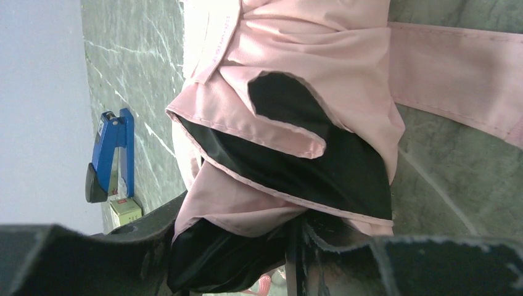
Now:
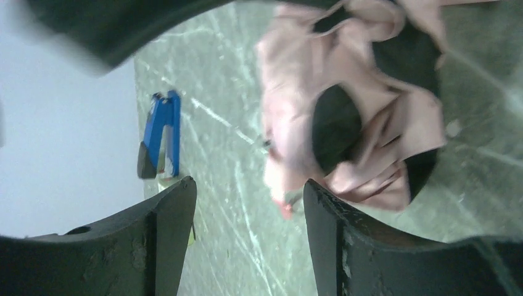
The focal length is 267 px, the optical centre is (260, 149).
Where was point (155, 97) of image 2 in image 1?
[105, 116]
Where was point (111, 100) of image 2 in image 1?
[61, 105]
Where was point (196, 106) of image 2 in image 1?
[149, 133]
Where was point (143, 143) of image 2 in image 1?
[91, 165]
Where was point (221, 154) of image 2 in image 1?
[175, 190]
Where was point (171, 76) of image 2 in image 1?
[124, 92]
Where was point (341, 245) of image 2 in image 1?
on the gripper
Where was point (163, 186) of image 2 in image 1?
[116, 210]
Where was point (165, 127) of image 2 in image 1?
[117, 149]
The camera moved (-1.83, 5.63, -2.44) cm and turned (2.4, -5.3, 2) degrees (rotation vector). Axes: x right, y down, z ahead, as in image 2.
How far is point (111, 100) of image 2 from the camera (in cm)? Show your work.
In image 1: (61, 105)
Lens distortion: small
With the camera's turn undone = (61, 105) rotated by (-2.4, 5.3, -2) degrees = (97, 125)
Parallax in y = 125 - 100 = 25 px
Pixels from centre = 125 - 149 = -24 px
Depth = (focal length * move down - pixels from centre * move ahead) / parallax = (267 * 5.63 - (-24) * (-2.44)) / 25 = (1503.21 - 58.56) / 25 = 1444.65 / 25 = 57.8 cm
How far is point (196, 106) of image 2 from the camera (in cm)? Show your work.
In image 1: (149, 133)
Lens distortion: small
With the camera's turn undone = (149, 133) rotated by (-2.4, 5.3, -2) degrees = (177, 148)
Parallax in y = 148 - 106 = 42 px
Pixels from centre = 148 - 149 = -1 px
Depth = (focal length * move down - pixels from centre * move ahead) / parallax = (267 * 5.63 - (-1) * (-2.44)) / 42 = (1503.21 - 2.44) / 42 = 1500.77 / 42 = 35.7 cm
